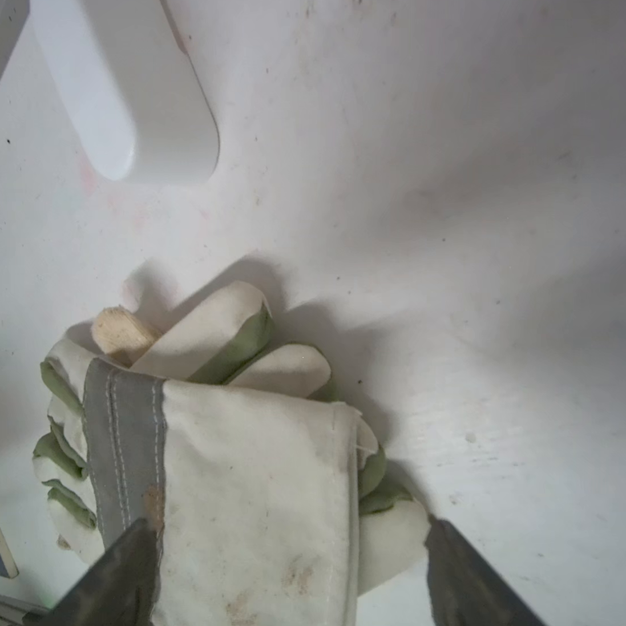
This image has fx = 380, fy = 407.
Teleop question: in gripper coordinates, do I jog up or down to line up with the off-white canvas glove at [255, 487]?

Down.

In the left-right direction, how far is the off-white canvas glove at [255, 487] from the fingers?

1.2 centimeters left.

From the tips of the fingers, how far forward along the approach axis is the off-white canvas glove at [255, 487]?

4.4 centimeters.

